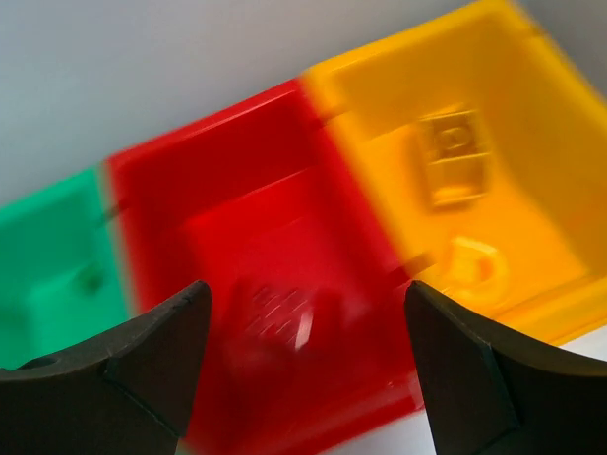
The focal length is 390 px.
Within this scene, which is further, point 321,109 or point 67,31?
point 67,31

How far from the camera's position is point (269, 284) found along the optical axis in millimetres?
208

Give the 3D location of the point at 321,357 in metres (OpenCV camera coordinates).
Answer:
(0.010, 0.072, 0.213)

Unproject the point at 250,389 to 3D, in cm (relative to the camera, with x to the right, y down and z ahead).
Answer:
(-2.9, 9.0, 21.4)

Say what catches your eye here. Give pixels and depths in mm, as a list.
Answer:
- yellow-orange bin [544, 140]: 213 mm
- red bin [278, 237]: 259 mm

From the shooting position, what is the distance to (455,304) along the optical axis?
115mm

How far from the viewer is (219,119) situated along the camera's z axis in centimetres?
20.7

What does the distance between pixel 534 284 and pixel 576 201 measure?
0.051m

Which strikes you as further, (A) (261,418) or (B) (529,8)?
(B) (529,8)

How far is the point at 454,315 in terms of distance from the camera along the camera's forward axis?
10.3cm

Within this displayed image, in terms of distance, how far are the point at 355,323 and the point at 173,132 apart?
149 millimetres

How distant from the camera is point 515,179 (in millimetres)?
244

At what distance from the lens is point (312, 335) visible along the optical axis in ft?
0.658

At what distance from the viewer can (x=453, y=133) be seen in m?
0.221

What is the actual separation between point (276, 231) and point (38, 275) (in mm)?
162

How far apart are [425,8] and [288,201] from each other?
0.204 metres

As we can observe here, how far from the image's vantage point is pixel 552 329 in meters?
0.181
